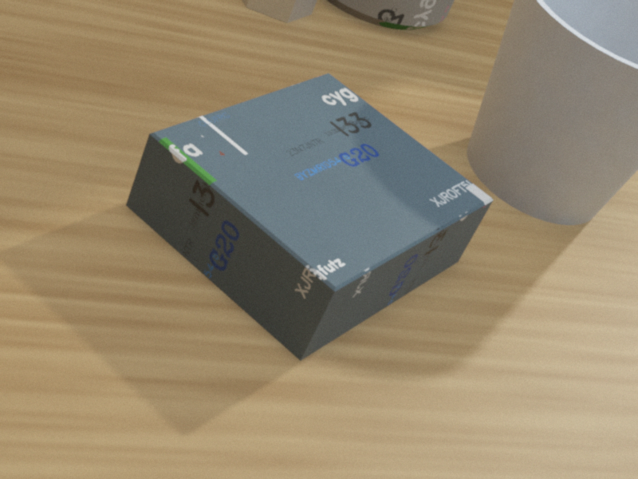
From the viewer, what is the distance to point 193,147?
34.8cm

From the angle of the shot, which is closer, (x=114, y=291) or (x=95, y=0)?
(x=114, y=291)

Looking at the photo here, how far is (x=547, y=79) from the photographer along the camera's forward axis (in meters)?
0.41

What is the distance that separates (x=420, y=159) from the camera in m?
0.39

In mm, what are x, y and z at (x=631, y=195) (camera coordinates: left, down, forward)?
(-130, -18, 486)

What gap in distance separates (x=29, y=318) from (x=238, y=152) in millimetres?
83

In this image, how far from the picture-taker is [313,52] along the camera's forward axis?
48.3 cm

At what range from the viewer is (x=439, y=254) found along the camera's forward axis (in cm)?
37.9

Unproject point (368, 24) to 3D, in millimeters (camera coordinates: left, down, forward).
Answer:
(-22, -96, 521)

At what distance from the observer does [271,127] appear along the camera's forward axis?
0.37 metres

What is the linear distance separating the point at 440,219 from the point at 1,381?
0.14 m

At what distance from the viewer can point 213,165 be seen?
0.34 meters

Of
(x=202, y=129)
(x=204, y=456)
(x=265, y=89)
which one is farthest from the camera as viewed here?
(x=265, y=89)

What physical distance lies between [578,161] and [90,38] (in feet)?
0.60

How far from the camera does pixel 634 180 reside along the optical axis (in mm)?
498

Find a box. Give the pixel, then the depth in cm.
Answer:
(305, 208), 34.4 cm

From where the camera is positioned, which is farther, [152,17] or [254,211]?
[152,17]

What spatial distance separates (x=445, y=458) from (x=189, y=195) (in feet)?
0.35
